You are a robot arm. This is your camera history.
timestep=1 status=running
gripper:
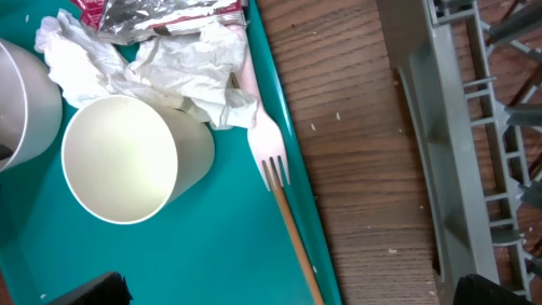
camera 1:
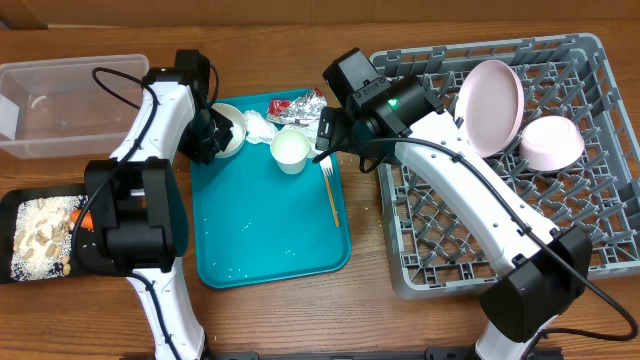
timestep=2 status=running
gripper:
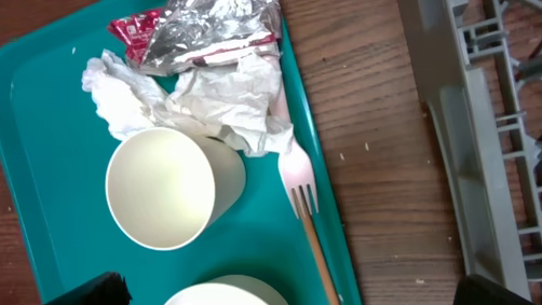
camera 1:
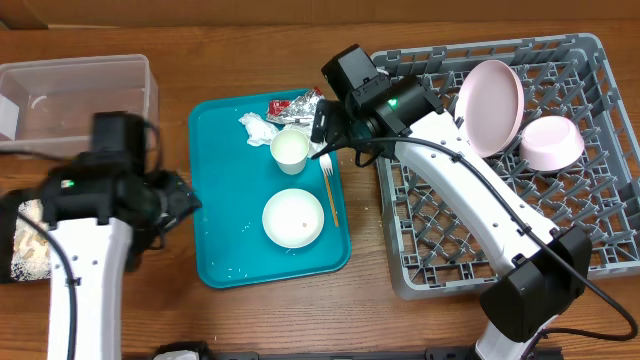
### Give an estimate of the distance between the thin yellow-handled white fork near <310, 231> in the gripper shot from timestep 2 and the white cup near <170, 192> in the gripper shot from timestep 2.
About 11.2 centimeters apart.

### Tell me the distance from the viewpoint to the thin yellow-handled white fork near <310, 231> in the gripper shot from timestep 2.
About 27.3 centimeters.

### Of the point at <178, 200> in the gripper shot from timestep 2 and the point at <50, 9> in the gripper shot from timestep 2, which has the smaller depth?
I'd say the point at <178, 200> in the gripper shot from timestep 2.

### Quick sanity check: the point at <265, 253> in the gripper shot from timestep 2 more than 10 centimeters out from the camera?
Yes

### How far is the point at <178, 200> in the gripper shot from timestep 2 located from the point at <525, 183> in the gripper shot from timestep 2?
Around 24.8 centimeters.

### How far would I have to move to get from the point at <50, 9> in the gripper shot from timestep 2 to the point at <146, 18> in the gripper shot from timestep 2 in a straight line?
Close to 15.3 centimeters.

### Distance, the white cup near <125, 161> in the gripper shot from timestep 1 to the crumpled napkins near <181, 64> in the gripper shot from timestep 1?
About 8.0 centimeters apart.

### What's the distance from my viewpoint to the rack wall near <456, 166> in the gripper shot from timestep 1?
Around 15.3 centimeters.

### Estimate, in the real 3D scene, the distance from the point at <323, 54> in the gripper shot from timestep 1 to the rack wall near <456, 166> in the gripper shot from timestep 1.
I get 14.0 centimeters.

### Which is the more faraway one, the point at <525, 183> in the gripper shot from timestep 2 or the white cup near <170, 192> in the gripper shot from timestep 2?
The white cup near <170, 192> in the gripper shot from timestep 2, I'd say.

